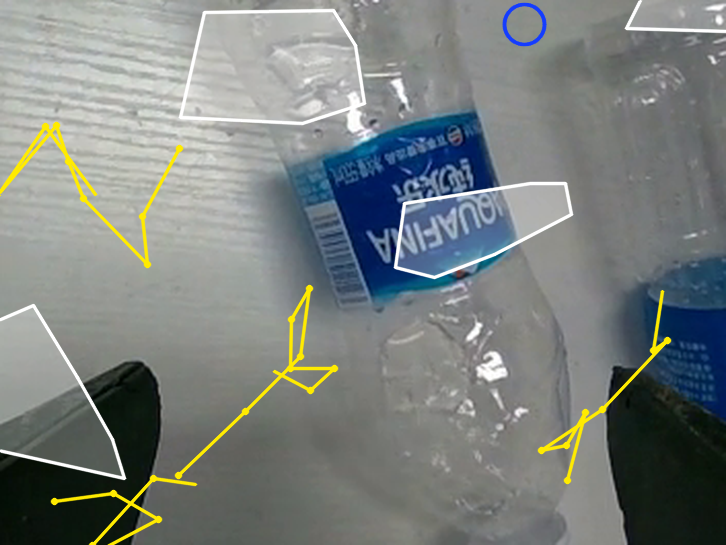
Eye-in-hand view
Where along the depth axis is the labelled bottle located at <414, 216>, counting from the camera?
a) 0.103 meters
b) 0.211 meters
b
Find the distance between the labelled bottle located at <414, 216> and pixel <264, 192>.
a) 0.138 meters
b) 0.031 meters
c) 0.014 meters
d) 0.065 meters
d
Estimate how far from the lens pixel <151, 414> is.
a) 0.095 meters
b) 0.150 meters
b
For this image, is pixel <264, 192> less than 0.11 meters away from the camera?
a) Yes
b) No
b
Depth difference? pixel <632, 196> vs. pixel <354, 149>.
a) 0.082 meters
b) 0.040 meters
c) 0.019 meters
a
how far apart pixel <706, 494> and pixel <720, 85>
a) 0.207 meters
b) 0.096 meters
a
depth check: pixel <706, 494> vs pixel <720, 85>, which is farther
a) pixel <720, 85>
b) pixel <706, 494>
a
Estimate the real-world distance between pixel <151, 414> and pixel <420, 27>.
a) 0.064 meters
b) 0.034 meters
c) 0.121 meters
c
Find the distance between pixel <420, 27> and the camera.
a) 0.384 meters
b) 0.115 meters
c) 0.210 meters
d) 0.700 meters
c
